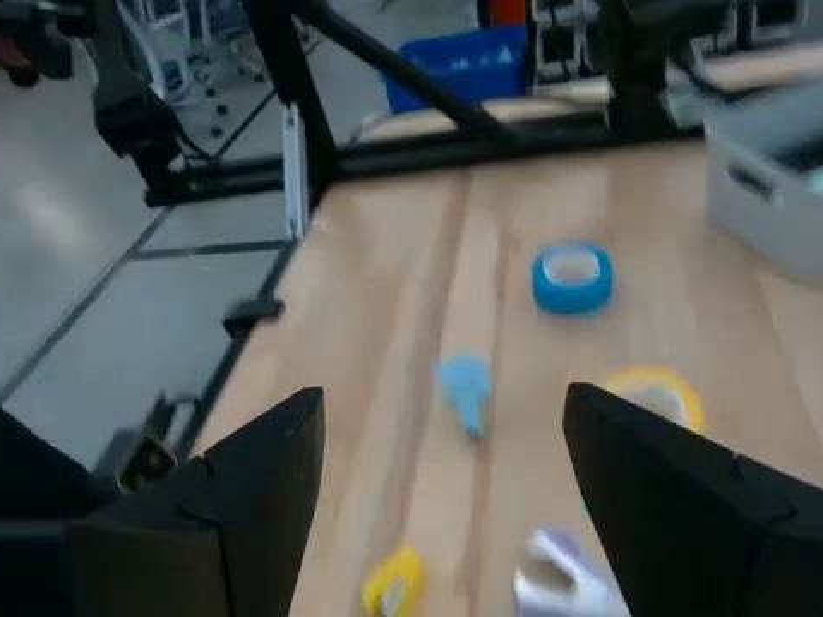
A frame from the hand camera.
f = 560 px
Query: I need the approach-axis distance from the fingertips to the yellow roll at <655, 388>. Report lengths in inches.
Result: 8.2
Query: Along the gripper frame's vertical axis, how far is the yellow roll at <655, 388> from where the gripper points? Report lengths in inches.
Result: 4.3 down
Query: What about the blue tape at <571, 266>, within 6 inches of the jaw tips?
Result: No
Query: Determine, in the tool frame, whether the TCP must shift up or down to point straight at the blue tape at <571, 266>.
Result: down
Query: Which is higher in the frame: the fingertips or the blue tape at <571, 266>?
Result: The blue tape at <571, 266>
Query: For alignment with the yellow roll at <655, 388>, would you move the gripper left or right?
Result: right
